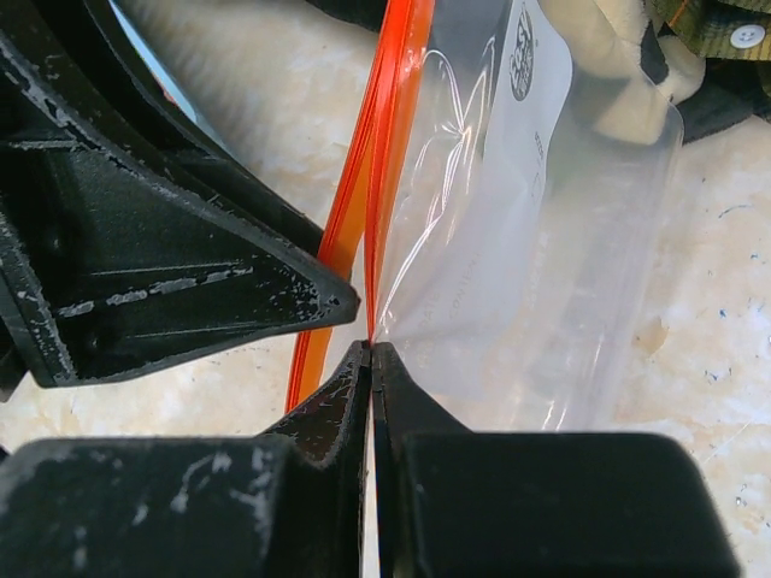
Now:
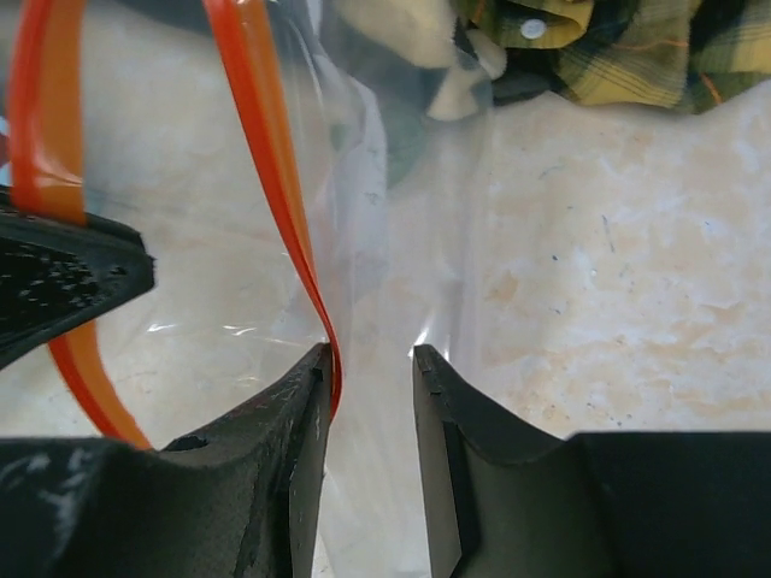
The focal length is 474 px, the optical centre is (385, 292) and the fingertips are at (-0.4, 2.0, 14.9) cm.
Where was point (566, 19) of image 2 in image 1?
out of view
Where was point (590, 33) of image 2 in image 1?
out of view
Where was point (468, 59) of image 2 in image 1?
[655, 70]
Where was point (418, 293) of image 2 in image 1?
[548, 325]
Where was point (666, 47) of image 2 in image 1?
out of view
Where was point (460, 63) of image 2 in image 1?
[643, 74]
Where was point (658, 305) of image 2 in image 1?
out of view
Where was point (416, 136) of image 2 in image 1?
[574, 154]
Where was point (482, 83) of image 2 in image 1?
[668, 99]
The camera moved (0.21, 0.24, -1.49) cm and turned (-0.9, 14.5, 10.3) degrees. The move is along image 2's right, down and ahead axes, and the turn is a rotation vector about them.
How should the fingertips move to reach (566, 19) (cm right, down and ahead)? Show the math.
In image 1: out of view, so can't triangulate
Depth ≈ 24.4 cm
Right of the camera ≈ 9.5 cm
Down from the camera ≈ -14.3 cm
From the fingertips = (right, down, depth) - fingertips = (9.5, -14.3, 24.4) - (-0.4, 2.0, 14.9) = (9.9, -16.3, 9.5) cm
Between the fingers? no
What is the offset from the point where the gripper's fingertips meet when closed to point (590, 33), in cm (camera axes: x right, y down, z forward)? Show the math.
In image 1: out of view, so can't triangulate
Depth ≈ 25.5 cm
Right of the camera ≈ 11.2 cm
Down from the camera ≈ -14.2 cm
From the fingertips = (right, down, depth) - fingertips = (11.2, -14.2, 25.5) - (-0.4, 2.0, 14.9) = (11.6, -16.2, 10.6) cm
Between the fingers? no
